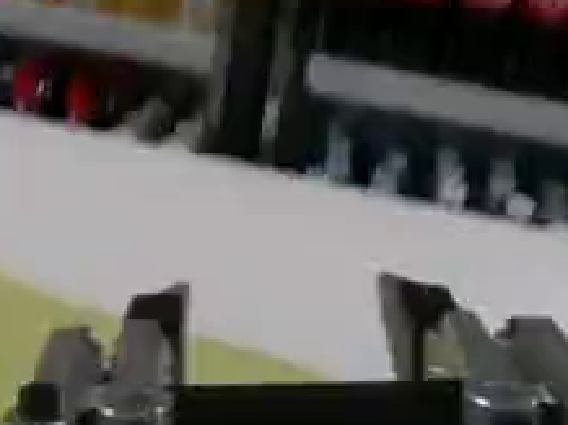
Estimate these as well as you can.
How far is the spot at (429, 252) to the spot at (42, 268) (inches)? Roughly is fine. Don't use digits.
Answer:
seven inches
How far is the spot at (92, 213) to the spot at (247, 330) (inches)? Roughly is fine. Don't use digits.
Answer:
four inches
How far is the spot at (40, 138) to the spot at (162, 216) (inches)? Roughly is fine. Don't use digits.
Answer:
four inches
What's farther from the viewpoint: the spot at (162, 216) or the spot at (247, 330)?
Answer:
the spot at (162, 216)
Guess how far the spot at (40, 138) is from the lens. Use inches. Roughly is fine. Don't use digits.
Answer:
eighteen inches
Need depth of the spot at (42, 268) from the camera. Use inches. Roughly is fine. Don't use digits.
Answer:
fourteen inches
Give me the depth of the spot at (429, 252). Use inches. Roughly is fine. Don't use digits.
Answer:
sixteen inches
